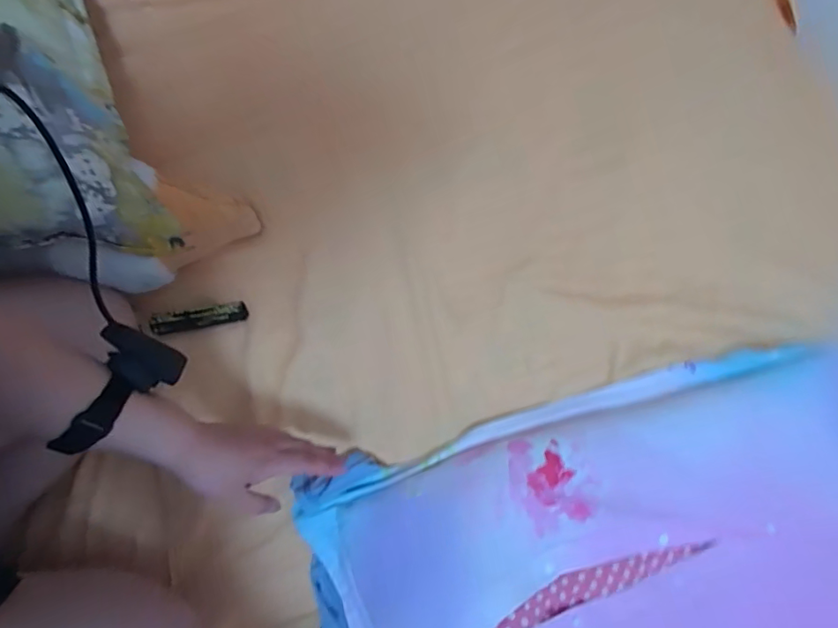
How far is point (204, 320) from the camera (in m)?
0.624
